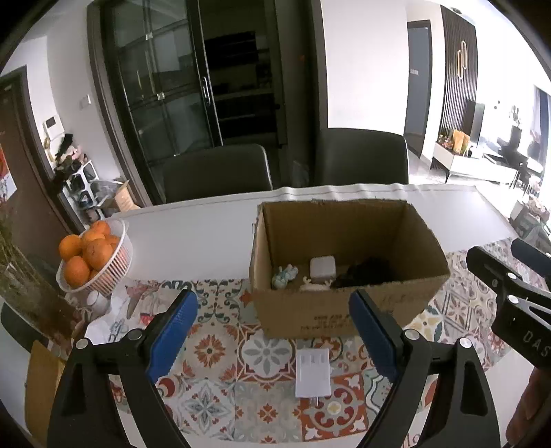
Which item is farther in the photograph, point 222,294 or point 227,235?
point 227,235

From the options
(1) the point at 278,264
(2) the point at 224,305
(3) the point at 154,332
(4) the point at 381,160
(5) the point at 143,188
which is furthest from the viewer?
(5) the point at 143,188

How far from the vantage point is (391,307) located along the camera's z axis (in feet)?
0.70

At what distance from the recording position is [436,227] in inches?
17.14

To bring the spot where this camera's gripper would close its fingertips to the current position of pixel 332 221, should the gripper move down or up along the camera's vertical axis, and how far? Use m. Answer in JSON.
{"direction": "up", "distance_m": 0.054}

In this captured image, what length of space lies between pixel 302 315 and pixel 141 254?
0.45 metres

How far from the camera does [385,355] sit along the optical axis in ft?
0.21

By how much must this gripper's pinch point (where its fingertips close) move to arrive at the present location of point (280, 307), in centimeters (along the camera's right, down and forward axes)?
(0.8, 4.3, 8.5)

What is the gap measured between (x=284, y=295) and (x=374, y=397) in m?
0.22

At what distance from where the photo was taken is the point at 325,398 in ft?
0.74

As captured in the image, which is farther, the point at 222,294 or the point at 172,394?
the point at 222,294

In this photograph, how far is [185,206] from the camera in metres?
0.60

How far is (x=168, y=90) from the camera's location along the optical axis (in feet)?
3.52

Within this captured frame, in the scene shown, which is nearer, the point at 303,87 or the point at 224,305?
the point at 224,305

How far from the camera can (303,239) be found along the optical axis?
0.34 metres

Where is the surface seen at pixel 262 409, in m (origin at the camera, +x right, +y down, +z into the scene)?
(-0.015, 0.245, 0.222)

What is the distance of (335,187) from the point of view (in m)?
0.59

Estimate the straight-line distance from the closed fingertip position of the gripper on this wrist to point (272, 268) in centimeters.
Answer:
25.5

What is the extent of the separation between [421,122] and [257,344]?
3.55 metres

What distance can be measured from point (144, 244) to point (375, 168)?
814 millimetres

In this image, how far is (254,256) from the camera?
0.23m

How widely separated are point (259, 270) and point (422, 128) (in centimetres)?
347.1

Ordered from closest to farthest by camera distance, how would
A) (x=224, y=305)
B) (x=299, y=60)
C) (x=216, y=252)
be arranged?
(x=224, y=305) → (x=216, y=252) → (x=299, y=60)

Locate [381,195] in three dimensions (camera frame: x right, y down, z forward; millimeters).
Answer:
(309, -110, 545)

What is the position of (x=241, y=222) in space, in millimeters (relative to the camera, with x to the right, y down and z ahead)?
(-78, -28, 515)

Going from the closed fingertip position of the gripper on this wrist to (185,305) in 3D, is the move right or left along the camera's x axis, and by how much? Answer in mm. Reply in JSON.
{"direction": "left", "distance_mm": 44}

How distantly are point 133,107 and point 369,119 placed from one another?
5.569 ft
